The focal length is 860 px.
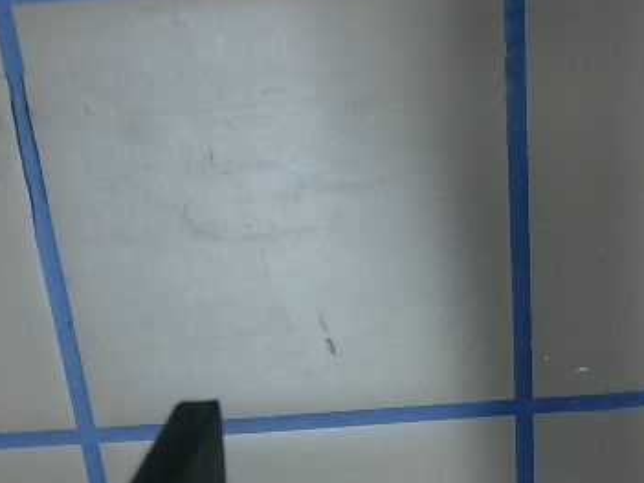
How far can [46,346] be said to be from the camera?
1.549 ft

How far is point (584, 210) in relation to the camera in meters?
0.421

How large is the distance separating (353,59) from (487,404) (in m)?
0.199

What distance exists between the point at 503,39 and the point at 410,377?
184 millimetres

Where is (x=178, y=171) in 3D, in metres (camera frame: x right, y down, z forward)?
(-0.070, -0.035, 0.433)

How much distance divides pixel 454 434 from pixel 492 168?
152mm

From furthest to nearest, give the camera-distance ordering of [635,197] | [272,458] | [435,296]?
[272,458]
[435,296]
[635,197]

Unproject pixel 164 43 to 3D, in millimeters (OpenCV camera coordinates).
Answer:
(-74, -94, 413)

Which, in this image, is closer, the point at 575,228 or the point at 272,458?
the point at 575,228

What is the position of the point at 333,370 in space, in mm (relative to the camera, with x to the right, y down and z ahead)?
(6, 69, 463)

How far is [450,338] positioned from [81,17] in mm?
241

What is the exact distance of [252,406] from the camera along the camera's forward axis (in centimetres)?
47.4

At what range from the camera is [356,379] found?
1.521 feet

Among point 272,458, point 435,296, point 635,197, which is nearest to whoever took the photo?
point 635,197

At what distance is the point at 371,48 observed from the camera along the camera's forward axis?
405mm

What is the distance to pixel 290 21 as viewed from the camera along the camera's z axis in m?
0.404

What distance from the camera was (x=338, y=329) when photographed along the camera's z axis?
45.5 centimetres

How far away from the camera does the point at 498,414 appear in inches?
18.26

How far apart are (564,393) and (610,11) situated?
7.97 inches

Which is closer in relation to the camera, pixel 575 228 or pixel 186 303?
pixel 575 228

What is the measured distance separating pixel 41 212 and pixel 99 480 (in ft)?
0.516

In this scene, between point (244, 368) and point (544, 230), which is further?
point (244, 368)

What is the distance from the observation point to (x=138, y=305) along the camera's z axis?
0.460 m
